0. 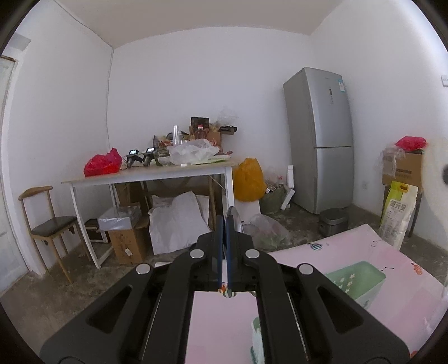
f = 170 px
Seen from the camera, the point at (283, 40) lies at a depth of 1.88 metres.
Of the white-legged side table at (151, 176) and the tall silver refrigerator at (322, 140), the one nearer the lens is the white-legged side table.
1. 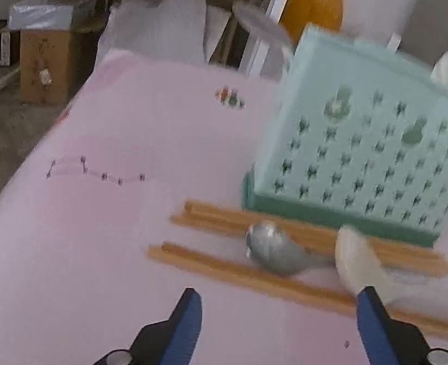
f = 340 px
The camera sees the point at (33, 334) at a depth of 0.14 metres.
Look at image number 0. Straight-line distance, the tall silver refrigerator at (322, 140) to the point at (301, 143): 0.29 metres.
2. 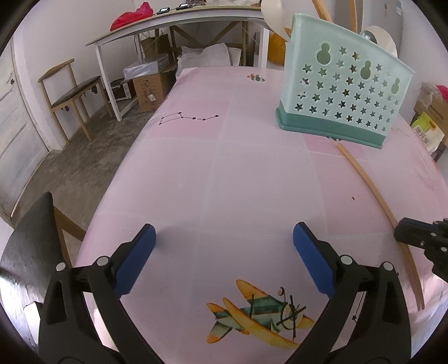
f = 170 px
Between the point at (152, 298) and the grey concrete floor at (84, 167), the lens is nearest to the point at (152, 298).
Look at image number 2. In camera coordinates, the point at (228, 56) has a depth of 1.16 metres.
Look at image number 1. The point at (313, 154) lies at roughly 0.22 metres from the camera.
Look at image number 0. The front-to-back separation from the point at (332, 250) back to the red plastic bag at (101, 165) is 0.50 metres.
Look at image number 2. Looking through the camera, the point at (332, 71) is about 0.13 metres away.
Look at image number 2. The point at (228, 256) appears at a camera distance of 0.11 metres.
